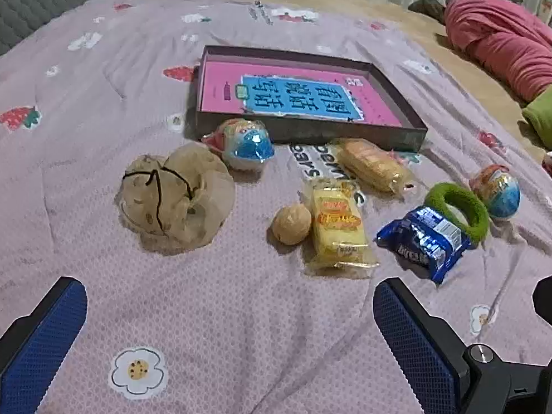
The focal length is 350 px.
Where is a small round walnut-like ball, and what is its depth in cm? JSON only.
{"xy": [292, 222], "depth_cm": 27.4}
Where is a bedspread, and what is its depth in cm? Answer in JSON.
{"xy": [286, 413], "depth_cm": 16.6}
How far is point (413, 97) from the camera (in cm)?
54.1
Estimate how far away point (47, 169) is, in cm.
31.5
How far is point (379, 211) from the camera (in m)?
0.31
